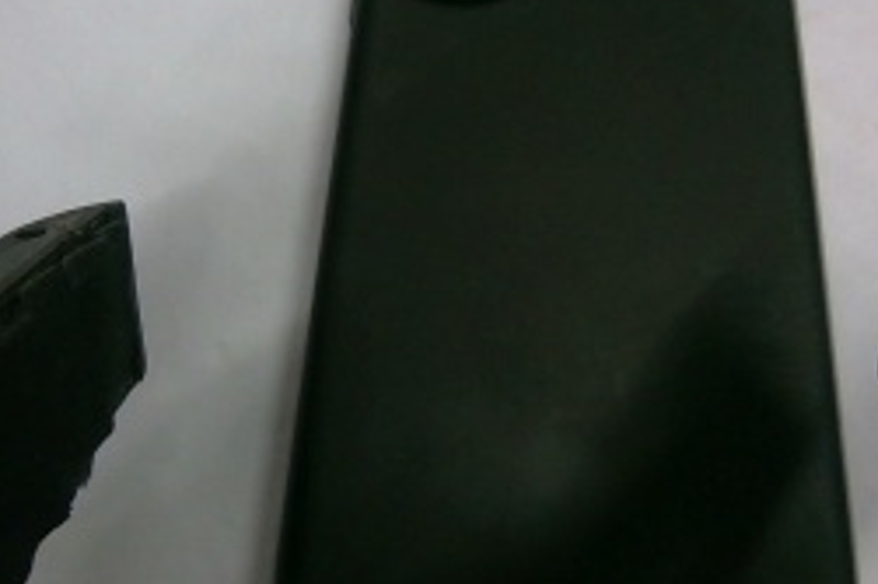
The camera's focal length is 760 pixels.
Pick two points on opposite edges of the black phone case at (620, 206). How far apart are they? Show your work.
Real span ≈ 7.7 cm
Edges: (330, 206), (813, 206)
Span in the image = 813 − 330 = 483 px
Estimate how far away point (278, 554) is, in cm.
10.4
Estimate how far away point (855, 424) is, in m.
0.108
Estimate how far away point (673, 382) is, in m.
0.095
